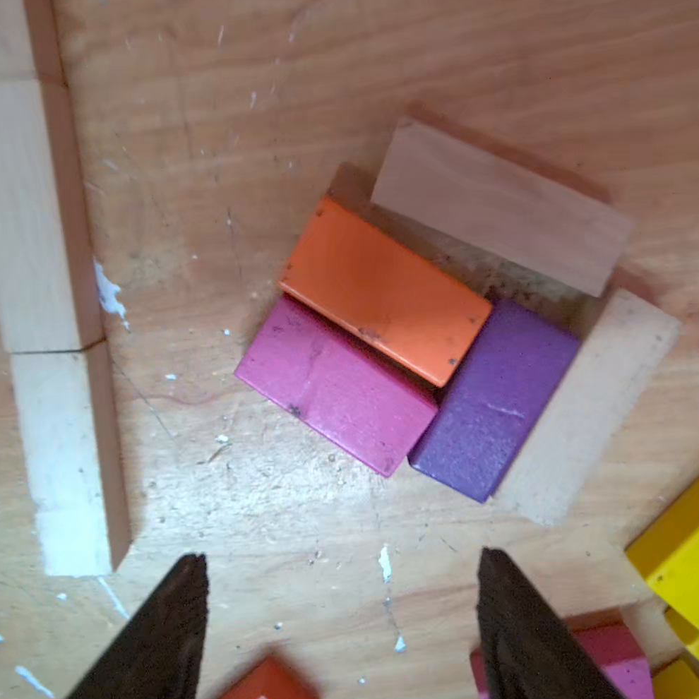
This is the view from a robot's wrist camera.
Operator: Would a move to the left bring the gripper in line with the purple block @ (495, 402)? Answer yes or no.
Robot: no
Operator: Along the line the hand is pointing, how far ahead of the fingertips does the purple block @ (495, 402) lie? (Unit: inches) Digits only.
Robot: 2.4
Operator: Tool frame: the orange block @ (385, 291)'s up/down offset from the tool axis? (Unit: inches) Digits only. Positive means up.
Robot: +1.1
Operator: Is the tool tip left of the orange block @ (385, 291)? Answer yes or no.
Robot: yes
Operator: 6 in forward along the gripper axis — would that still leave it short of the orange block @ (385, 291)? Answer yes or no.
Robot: no
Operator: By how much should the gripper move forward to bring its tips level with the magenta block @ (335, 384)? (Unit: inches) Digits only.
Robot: 2.5
